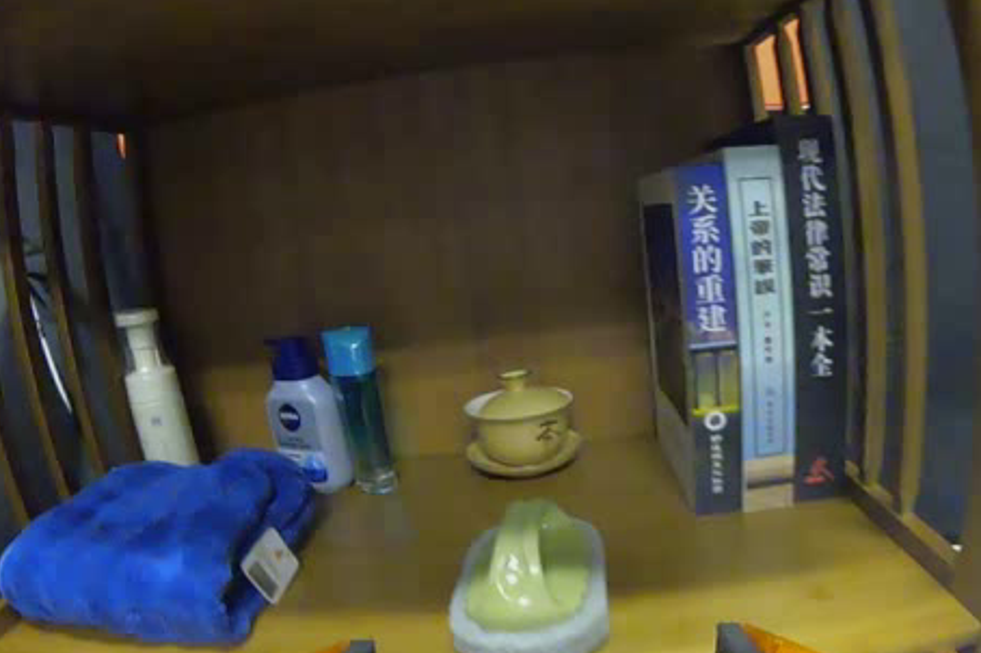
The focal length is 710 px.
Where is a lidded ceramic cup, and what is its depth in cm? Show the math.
Location: (526, 420)
Opposite edges: (467, 424), (575, 424)
Apparent size = 575 - 467 = 108 px
True size ~ 8.5 cm
Distance = focal length * true size / apparent size = 710 * 8.5 / 108 = 55.9 cm
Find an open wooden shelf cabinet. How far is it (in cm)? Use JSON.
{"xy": [694, 589], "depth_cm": 36.3}
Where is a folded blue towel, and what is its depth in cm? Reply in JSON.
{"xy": [156, 554], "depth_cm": 34.2}
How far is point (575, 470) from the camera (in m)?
0.572
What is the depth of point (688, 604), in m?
0.350
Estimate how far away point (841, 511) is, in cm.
42.6
